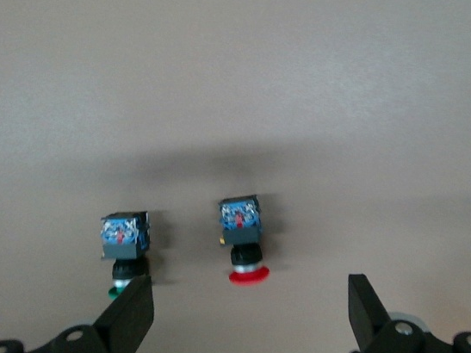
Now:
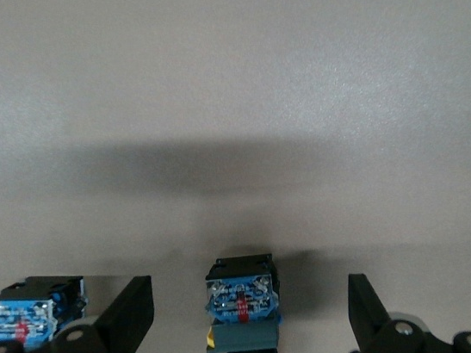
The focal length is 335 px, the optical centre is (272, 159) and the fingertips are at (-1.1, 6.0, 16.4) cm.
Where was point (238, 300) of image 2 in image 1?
[236, 216]
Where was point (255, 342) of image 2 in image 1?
[247, 238]
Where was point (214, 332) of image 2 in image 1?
[224, 235]
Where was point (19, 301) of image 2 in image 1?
[118, 219]
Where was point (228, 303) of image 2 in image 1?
[231, 217]
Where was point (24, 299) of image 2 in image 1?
[120, 218]
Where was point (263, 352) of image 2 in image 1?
[252, 247]
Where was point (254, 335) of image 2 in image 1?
[246, 235]
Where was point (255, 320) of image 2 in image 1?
[246, 227]
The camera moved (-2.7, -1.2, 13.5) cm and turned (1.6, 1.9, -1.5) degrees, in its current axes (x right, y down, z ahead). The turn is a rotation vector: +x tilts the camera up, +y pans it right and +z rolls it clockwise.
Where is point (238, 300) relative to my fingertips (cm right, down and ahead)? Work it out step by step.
Match in image 1: (236, 216)
Lens distortion: small
Without the rotation = (236, 216) rotated by (-1.6, -1.9, 1.5) degrees = (223, 225)
Shift in y = 225 - 300 = -75 px
Pixels from centre = 225 - 159 = 66 px
Depth = (focal length * move down - pixels from centre * move ahead) / shift = (335 * (-1.2) - 66 * 13.5) / (-75) = (-402 - 891) / (-75) = -1293 / (-75) = 17.2 cm
Right of the camera = (x - centre x) * depth / focal length = (238 - 272) * 17.2 / 335 = -1.7 cm
Down from the camera = (y - centre y) * depth / focal length = (300 - 159) * 17.2 / 335 = 7.2 cm
From the fingertips = (right, down, depth) - fingertips = (-1.7, 7.2, 17.2) - (-1.1, 6.0, 16.4) = (-0.6, 1.2, 0.8) cm
If I closed now, would that point be between the fingertips? maybe
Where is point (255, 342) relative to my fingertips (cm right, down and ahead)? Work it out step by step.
Match in image 1: (247, 238)
Lens distortion: small
Without the rotation = (247, 238) rotated by (-1.6, -1.9, 1.5) degrees = (233, 247)
Shift in y = 247 - 342 = -95 px
Pixels from centre = 247 - 159 = 88 px
Depth = (focal length * move down - pixels from centre * move ahead) / shift = (335 * (-1.2) - 88 * 13.5) / (-95) = (-402 - 1188) / (-95) = -1590 / (-95) = 16.7 cm
Right of the camera = (x - centre x) * depth / focal length = (255 - 272) * 16.7 / 335 = -0.8 cm
Down from the camera = (y - centre y) * depth / focal length = (342 - 159) * 16.7 / 335 = 9.1 cm
From the fingertips = (right, down, depth) - fingertips = (-0.8, 9.1, 16.7) - (-1.1, 6.0, 16.4) = (0.3, 3.1, 0.3) cm
If I closed now, would that point be between the fingertips? no
